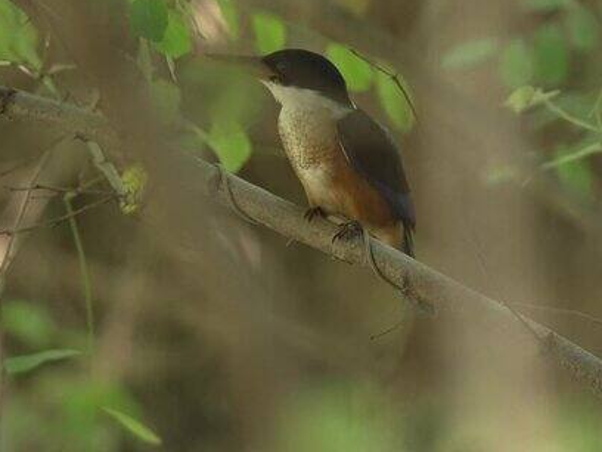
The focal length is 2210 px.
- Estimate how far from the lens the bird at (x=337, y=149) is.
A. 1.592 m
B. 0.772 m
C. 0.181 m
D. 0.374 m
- A. 1.592 m
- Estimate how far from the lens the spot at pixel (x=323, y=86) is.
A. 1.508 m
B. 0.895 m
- A. 1.508 m
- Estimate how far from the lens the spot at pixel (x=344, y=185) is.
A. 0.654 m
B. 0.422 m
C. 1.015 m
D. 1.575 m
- D. 1.575 m
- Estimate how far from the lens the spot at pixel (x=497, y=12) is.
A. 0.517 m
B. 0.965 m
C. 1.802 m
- C. 1.802 m
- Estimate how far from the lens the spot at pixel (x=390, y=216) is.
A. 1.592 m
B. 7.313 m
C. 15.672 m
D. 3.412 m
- A. 1.592 m
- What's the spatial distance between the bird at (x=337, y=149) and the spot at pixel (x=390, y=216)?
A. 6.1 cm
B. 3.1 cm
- A. 6.1 cm
